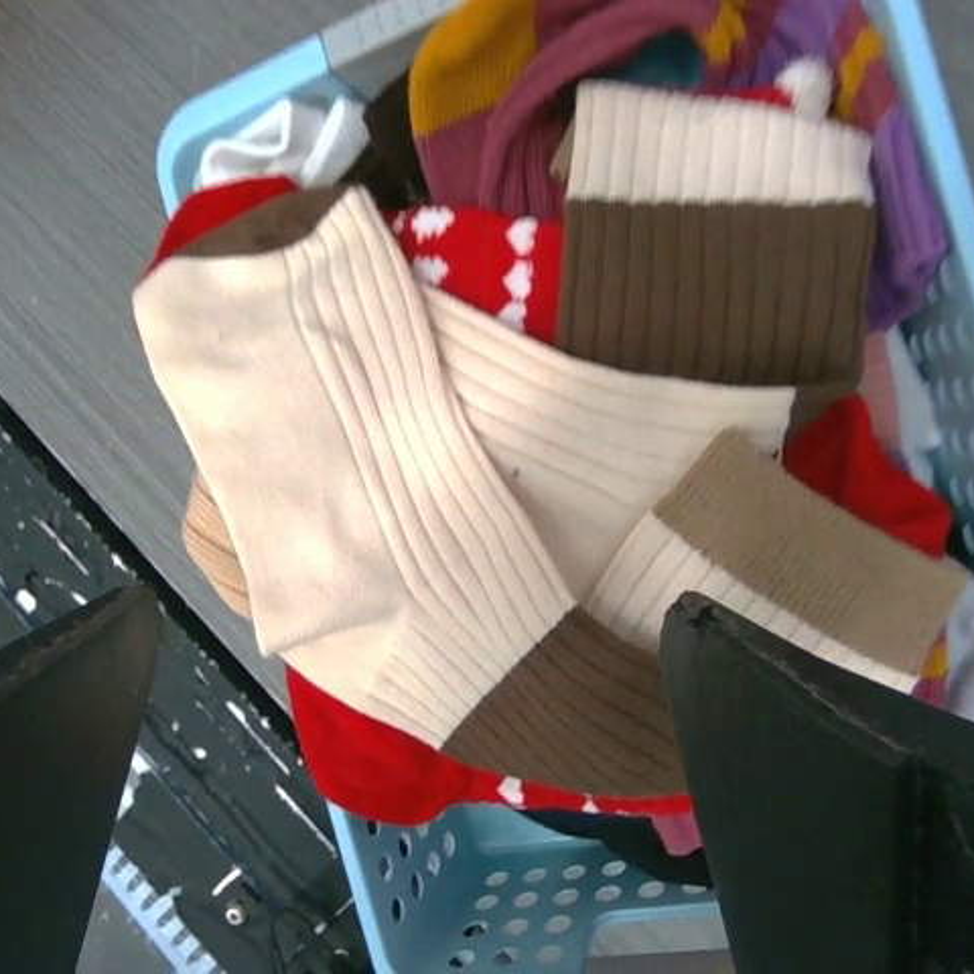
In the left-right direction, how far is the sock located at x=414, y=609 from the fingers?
0.2 centimetres to the right.
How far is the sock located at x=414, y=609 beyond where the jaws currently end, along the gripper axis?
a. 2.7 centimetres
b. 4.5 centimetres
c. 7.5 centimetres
b
